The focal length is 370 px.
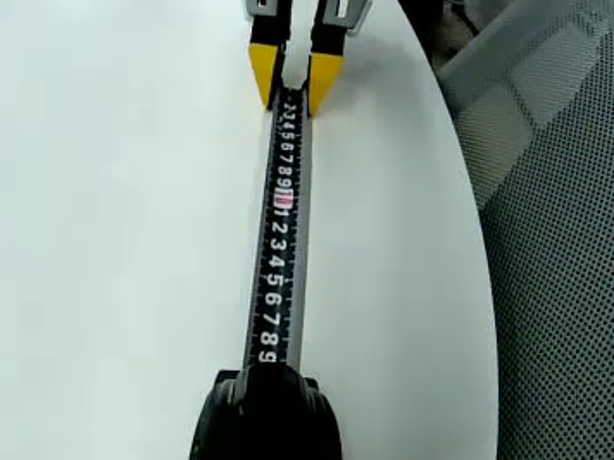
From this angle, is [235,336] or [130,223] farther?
[130,223]

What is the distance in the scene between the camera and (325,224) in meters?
0.21

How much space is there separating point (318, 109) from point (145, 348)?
19.6cm

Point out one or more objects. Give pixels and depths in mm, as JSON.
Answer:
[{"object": "blade", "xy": [280, 242], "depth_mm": 199}]

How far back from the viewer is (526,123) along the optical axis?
0.25 meters

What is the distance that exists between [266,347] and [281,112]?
162 mm

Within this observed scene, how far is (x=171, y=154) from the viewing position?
22.9 centimetres

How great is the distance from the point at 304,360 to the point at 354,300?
0.04m

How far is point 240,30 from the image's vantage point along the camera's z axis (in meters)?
0.32

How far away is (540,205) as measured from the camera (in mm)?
226

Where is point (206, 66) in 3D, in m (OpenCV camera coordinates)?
(-0.081, -0.143, 0.282)

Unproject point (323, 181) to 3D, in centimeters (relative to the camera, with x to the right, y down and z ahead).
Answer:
(1.0, -3.0, 22.5)

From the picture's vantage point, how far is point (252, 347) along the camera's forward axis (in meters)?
0.17

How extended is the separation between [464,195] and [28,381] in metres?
0.29

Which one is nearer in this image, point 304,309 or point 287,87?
point 304,309

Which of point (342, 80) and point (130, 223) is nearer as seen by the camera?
point (130, 223)

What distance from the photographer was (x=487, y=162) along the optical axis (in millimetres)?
279

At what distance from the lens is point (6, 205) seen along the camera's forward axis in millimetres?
204
